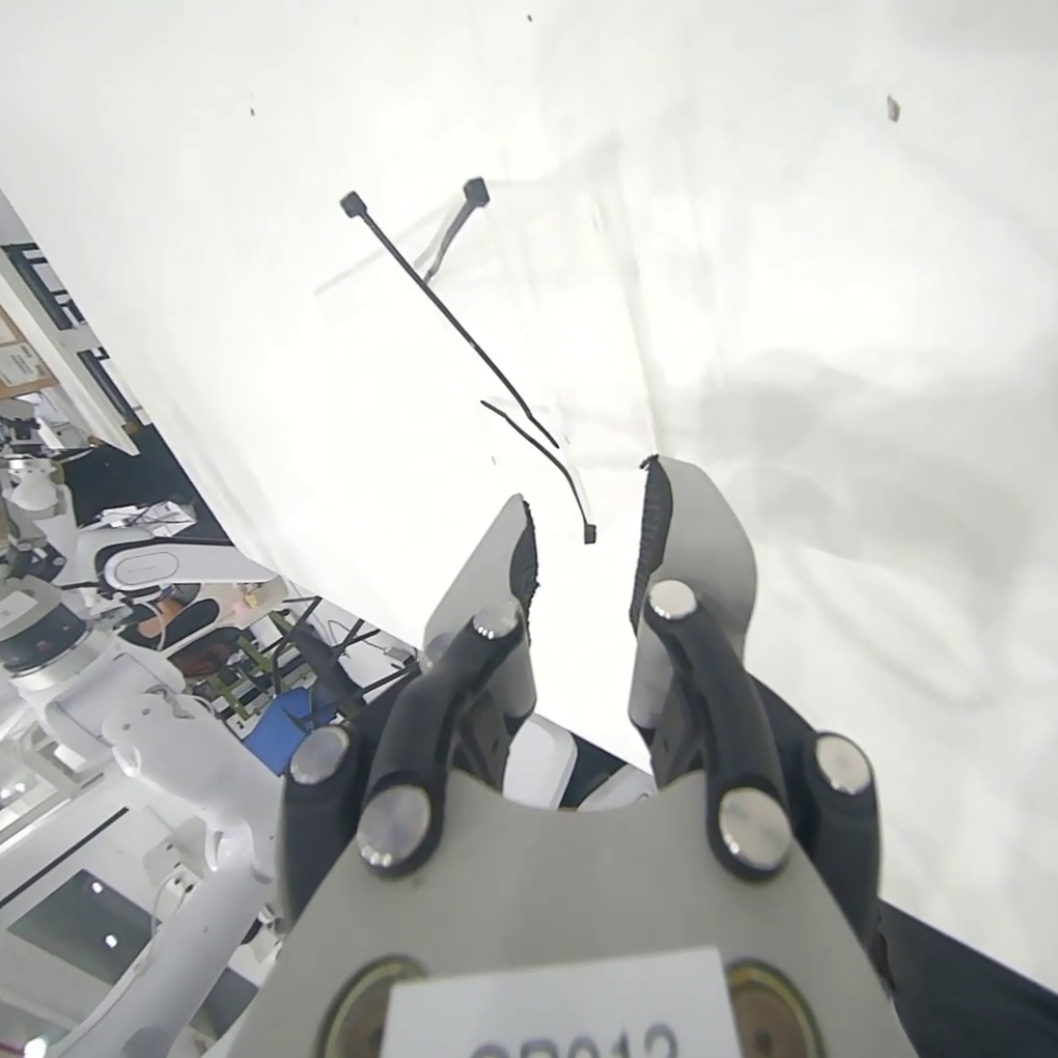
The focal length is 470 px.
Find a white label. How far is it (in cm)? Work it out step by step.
Location: (653, 1015)
Endpoints: (388, 1013), (730, 1013)
Size in the image = 730 - 388 = 342 px
Real size ~ 3.5 cm
Depth = focal length * real size / size in the image = 470 * 3.5 / 342 = 4.8 cm
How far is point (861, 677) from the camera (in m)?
0.159
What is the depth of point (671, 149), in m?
0.116
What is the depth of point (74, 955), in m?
3.726
